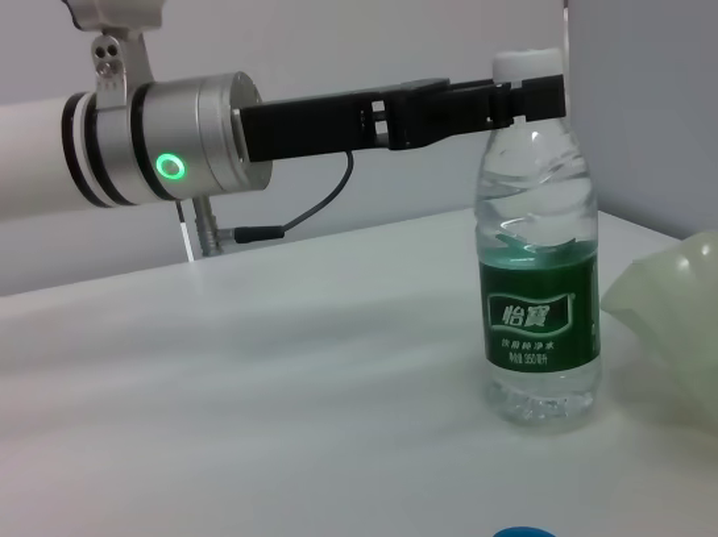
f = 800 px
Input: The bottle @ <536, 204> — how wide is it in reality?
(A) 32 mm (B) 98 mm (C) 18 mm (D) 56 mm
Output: (D)
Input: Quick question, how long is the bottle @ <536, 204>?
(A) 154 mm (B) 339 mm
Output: (A)
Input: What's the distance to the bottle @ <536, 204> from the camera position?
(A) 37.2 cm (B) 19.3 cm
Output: (A)
